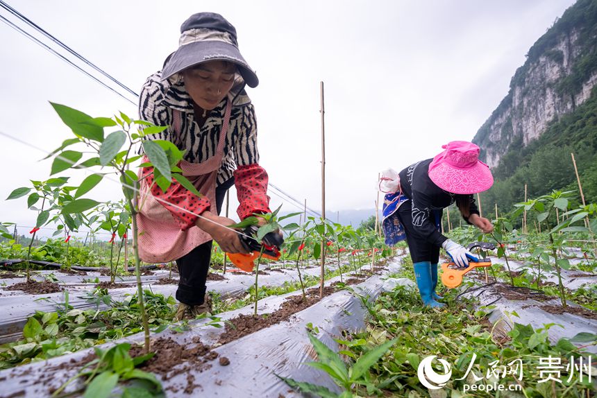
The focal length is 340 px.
Input: Give me the range from the camera to the pink sun hat at x=460, y=169.
[a] 4.4 m
[b] 6.8 m
[c] 1.8 m
[d] 2.8 m
Output: [c] 1.8 m
Input: Give me the range from the camera to the red floral arm sleeve at x=178, y=201.
[a] 0.7 m
[b] 1.2 m
Output: [b] 1.2 m
Input: Give me the range from the camera to the gray bucket hat at x=207, y=46.
[a] 1.1 m
[b] 2.1 m
Output: [a] 1.1 m
